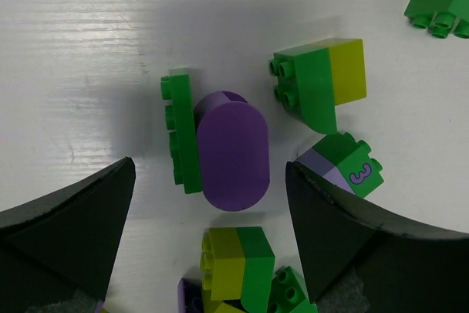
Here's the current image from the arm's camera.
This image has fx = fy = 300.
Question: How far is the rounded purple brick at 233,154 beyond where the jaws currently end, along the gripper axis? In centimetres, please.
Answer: 1.0 cm

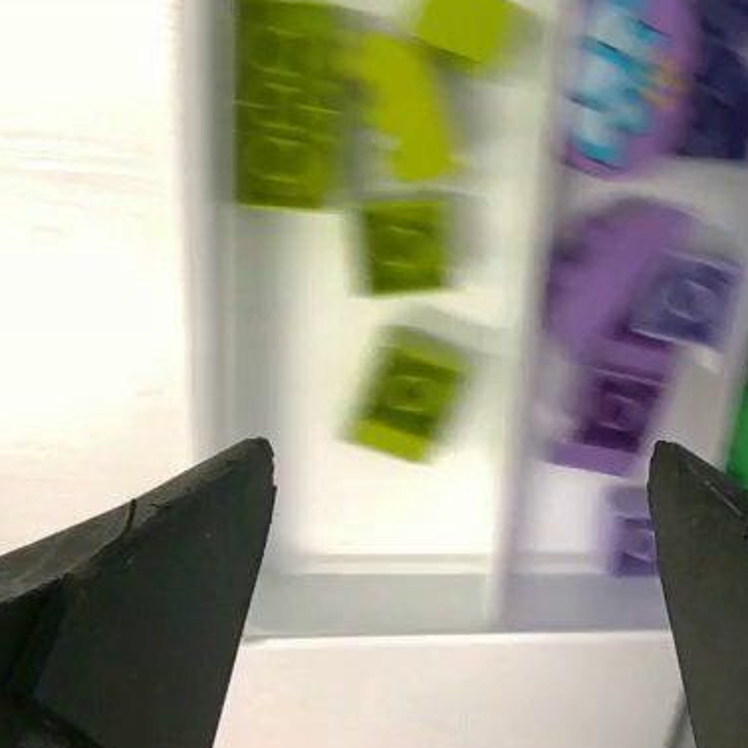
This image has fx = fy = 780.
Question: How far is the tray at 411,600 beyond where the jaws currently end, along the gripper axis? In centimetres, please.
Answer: 4.6 cm

